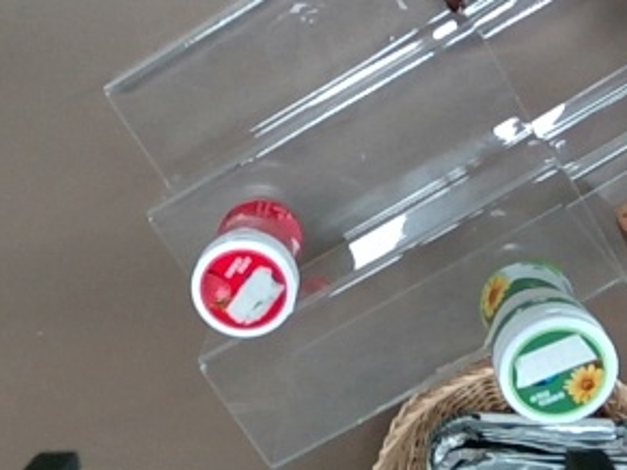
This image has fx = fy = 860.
(1) What is the distance between the camera and the spot at (229, 281)?
[1] 725 millimetres
[2] 416 millimetres
Solution: [2]
(2) Please tell me the depth of the spot at (289, 42) as seen from the camera.
[1] 299 millimetres
[2] 556 millimetres
Solution: [2]
(3) What's the camera's distance to the spot at (498, 147)?
[1] 902 millimetres
[2] 569 millimetres
Solution: [2]
(4) distance from the spot at (229, 281) to the spot at (408, 458)?
[1] 275 millimetres
[2] 155 millimetres
[3] 87 millimetres
[4] 49 millimetres
Solution: [1]
(5) What's the distance between the spot at (207, 326) and the spot at (380, 190)?
[1] 38 millimetres
[2] 159 millimetres
[3] 19 millimetres
[4] 78 millimetres
Solution: [2]
(6) Distance from the spot at (98, 371) to the spot at (289, 42)?
[1] 132 millimetres
[2] 279 millimetres
Solution: [2]
(7) Depth to the spot at (207, 326), please.
[1] 625 millimetres
[2] 1116 millimetres
[3] 1993 millimetres
Solution: [1]
(8) What distance is the spot at (98, 371) from the camera at?
[1] 328 millimetres
[2] 167 millimetres
[3] 647 millimetres
Solution: [3]
